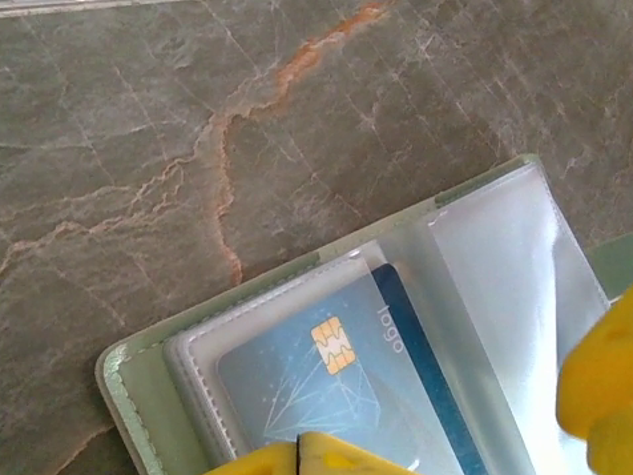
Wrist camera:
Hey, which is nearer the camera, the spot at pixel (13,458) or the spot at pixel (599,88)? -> the spot at pixel (13,458)
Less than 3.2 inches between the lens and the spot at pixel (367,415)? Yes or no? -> no
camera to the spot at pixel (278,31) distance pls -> 5.6 inches
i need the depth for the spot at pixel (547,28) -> 8.6 inches
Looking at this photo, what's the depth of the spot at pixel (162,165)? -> 4.5 inches
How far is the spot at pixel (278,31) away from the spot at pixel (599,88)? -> 6.3 inches
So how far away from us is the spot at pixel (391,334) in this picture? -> 4.9 inches
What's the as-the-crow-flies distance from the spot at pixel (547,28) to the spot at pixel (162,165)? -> 7.0 inches
